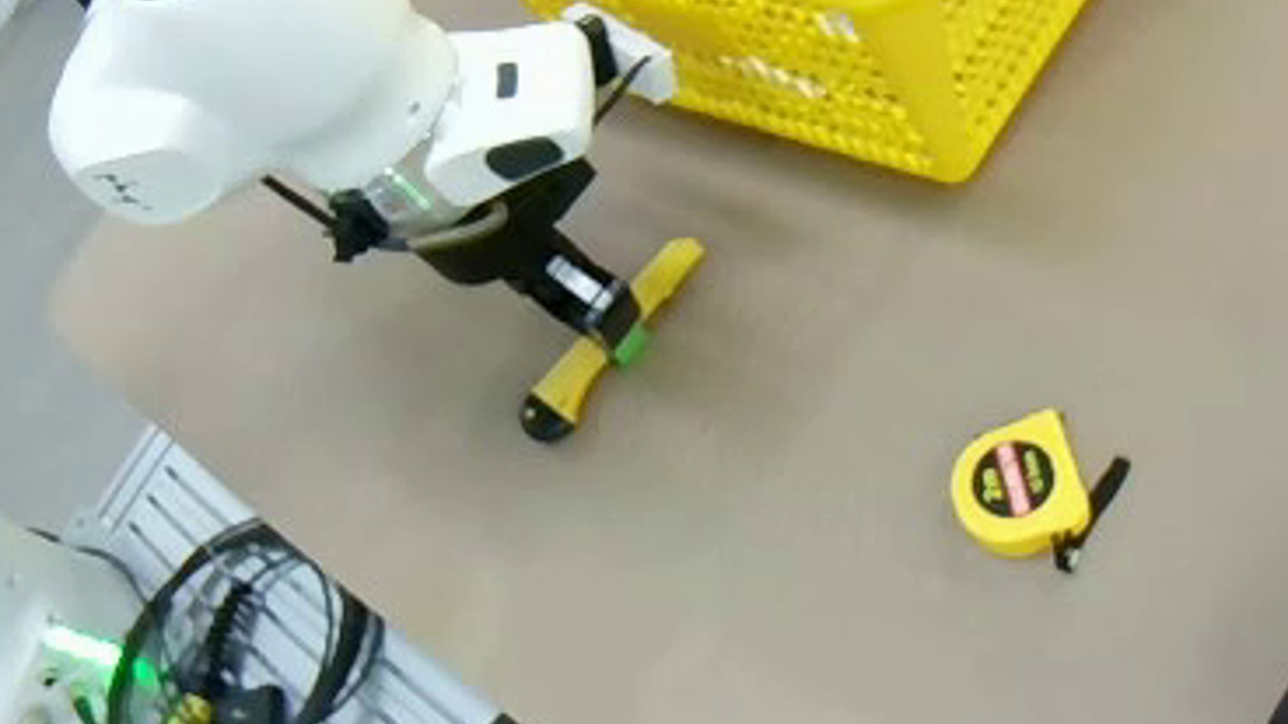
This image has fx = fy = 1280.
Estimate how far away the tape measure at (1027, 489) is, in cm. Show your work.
Actual size ~ 6.4 cm
Endpoints: (992, 551), (1064, 427)
Apparent size = sqrt((1064 - 992)**2 + (551 - 427)**2) = 143 px
Distance from the camera = focal length * actual size / apparent size = 1280 * 6.4 / 143 = 57.3 cm
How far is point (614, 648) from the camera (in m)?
0.674
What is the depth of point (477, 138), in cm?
47.7
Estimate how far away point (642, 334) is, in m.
0.758
